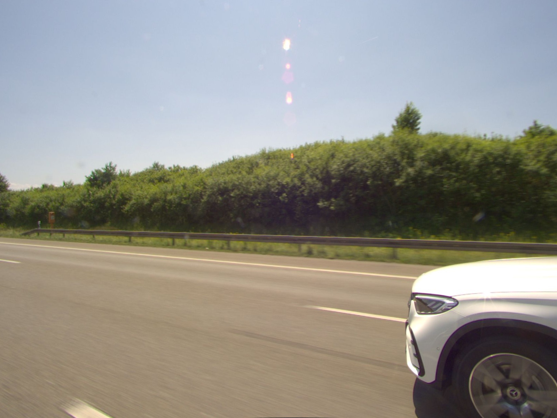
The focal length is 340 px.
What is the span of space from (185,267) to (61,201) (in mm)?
39627

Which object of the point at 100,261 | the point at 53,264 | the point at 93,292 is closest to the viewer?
the point at 93,292

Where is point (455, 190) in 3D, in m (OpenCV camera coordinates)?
(9.87, -1.02, 18.64)

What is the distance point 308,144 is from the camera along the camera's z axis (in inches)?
1261

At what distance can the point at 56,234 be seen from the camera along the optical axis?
25.9 m

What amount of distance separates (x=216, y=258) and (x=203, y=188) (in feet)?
58.6

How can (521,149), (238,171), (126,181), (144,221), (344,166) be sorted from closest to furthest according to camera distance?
(521,149) < (344,166) < (238,171) < (144,221) < (126,181)

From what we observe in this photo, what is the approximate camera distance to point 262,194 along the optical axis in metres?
27.2

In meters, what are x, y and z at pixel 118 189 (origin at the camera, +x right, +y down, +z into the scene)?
(-17.65, -2.08, 38.68)

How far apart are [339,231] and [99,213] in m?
29.0

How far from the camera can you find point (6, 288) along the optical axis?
751 centimetres

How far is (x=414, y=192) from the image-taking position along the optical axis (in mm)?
20306

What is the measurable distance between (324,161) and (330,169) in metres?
0.76

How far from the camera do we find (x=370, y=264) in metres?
11.2

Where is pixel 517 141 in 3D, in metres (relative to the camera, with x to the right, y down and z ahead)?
(15.45, -4.16, 21.60)

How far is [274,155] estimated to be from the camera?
1282 inches

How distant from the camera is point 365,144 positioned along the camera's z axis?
24646 millimetres

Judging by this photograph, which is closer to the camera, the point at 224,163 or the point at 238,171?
the point at 238,171

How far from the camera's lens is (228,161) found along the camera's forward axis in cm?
3720

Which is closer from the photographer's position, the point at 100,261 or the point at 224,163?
the point at 100,261

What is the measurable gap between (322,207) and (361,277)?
47.7 feet

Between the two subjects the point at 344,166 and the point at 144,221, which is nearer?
the point at 344,166

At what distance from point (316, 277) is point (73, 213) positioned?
1615 inches
